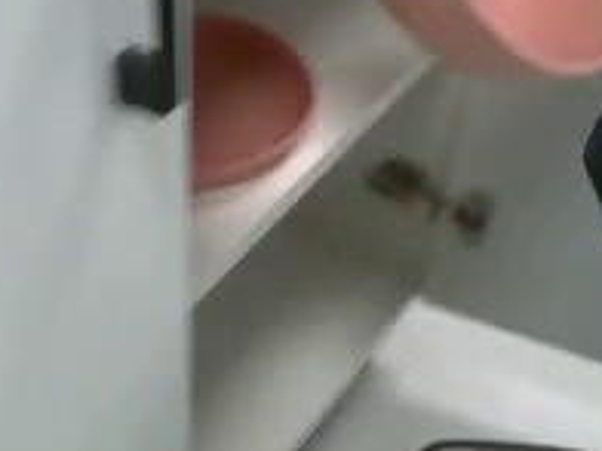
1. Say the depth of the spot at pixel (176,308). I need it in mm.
440 mm.
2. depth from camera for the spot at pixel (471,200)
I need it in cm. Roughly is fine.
82 cm.
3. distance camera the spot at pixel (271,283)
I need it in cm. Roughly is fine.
86 cm.
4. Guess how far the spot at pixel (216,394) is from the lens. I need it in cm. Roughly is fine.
78 cm.
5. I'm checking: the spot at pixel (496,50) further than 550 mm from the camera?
Nope.
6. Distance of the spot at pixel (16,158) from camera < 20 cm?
Nope.
